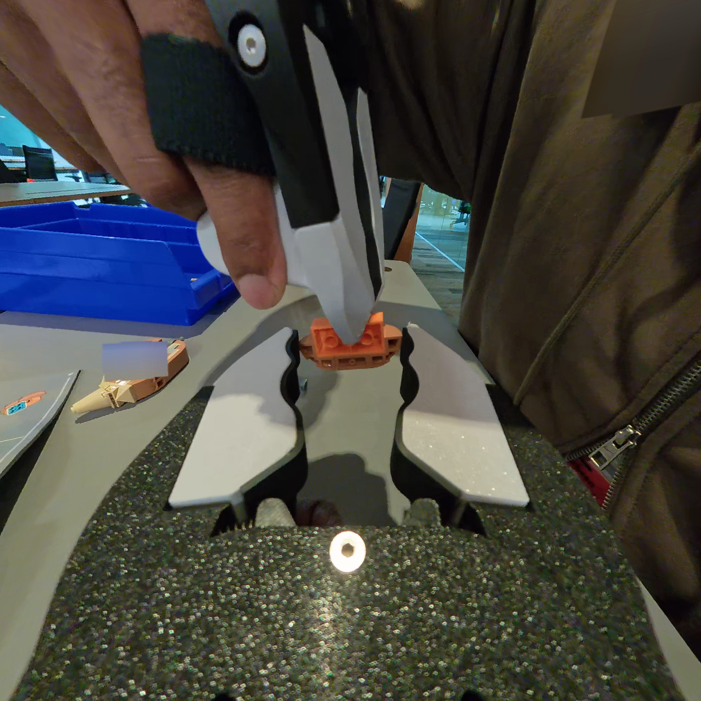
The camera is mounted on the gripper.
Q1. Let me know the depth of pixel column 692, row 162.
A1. 14 centimeters.

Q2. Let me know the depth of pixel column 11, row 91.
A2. 8 centimeters.

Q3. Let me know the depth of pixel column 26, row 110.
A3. 8 centimeters.

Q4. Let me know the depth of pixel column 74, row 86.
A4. 7 centimeters.

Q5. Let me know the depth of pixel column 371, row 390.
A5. 28 centimeters.

